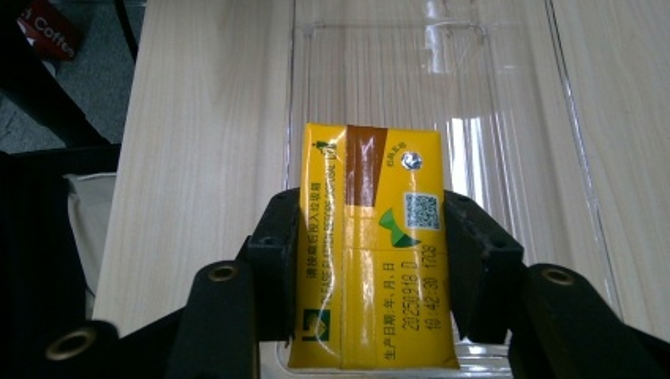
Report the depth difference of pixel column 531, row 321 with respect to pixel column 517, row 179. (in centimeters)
Just about -19.5 cm.
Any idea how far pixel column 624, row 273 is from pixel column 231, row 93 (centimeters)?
Estimated: 31.5 cm.
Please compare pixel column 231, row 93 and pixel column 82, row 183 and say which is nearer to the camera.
The nearer one is pixel column 231, row 93.
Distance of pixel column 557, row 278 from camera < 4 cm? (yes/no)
no
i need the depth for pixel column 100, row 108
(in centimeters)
I'd estimate 99.9 cm.
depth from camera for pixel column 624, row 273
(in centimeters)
23.3 cm or so.
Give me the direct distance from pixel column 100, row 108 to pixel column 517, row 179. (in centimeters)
That's roughly 113.3 cm.
